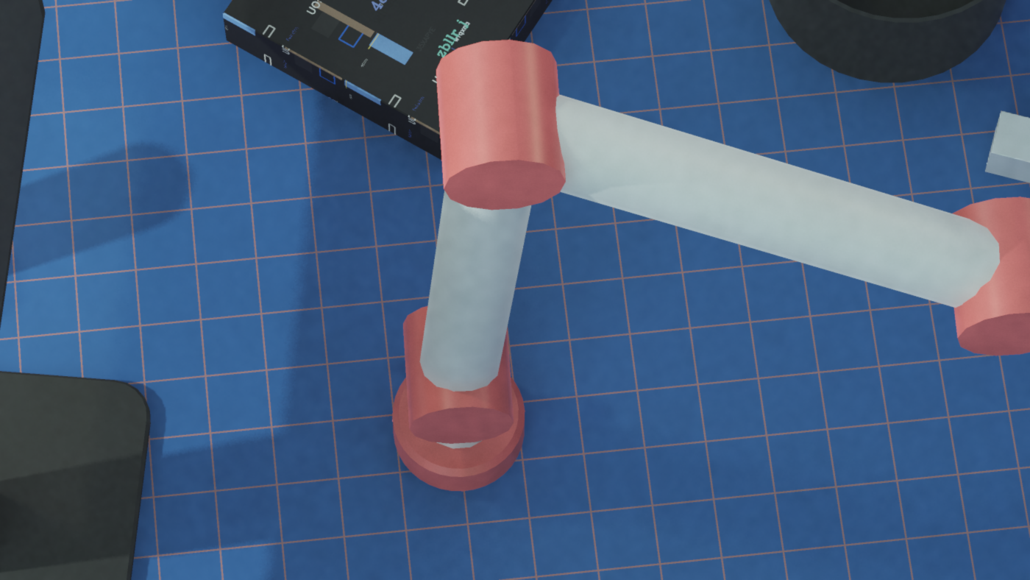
**Question:** How much distance separates the camera from the spot at pixel (64, 397)? [cm] Round it. Say it as you would aloud.
**Answer:** Two hundred forty-one centimetres

**Question:** For this image, determine the depth of the spot at pixel (321, 59). [cm] Round it. Say it as you would aloud.
**Answer:** Two hundred forty-seven centimetres

**Question:** Which one is farther, camera-wise: the spot at pixel (866, 204) or the spot at pixel (221, 287)?
**Answer:** The spot at pixel (221, 287)

**Question:** Find the depth of the spot at pixel (432, 52). [cm] Round it. Say it as you would aloud.
**Answer:** Two hundred forty-seven centimetres

